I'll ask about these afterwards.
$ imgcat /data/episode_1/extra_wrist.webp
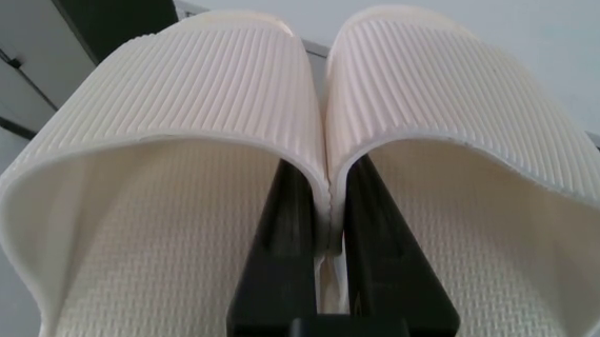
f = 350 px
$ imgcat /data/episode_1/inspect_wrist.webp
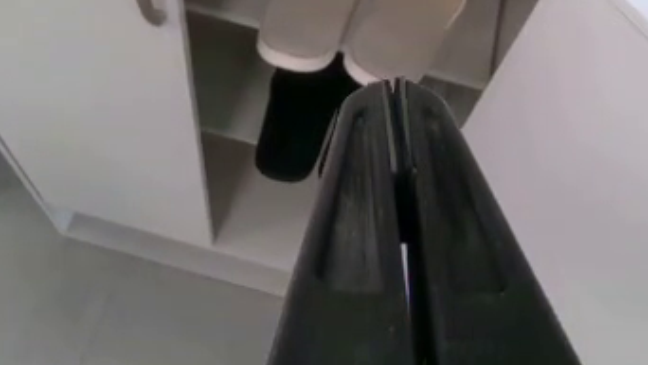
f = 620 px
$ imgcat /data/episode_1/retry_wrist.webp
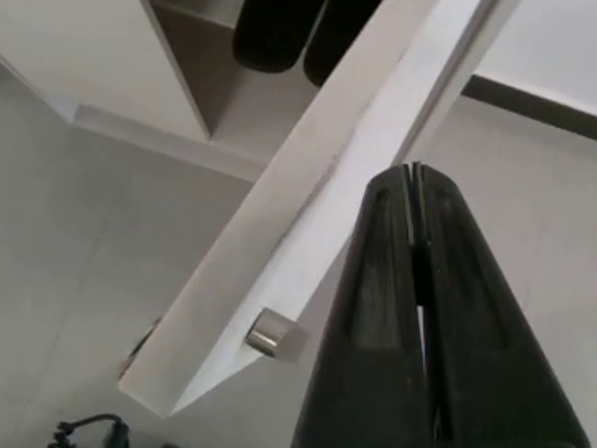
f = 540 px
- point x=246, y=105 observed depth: 842 millimetres.
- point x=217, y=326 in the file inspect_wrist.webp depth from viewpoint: 1051 millimetres.
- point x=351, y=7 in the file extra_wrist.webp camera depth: 392 millimetres.
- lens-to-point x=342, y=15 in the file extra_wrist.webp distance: 384 millimetres.
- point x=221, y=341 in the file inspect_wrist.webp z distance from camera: 1044 millimetres.
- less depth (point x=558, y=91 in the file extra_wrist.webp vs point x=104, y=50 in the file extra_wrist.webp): Point x=558, y=91 in the file extra_wrist.webp.
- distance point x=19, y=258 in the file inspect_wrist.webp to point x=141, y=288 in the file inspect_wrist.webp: 217 millimetres.
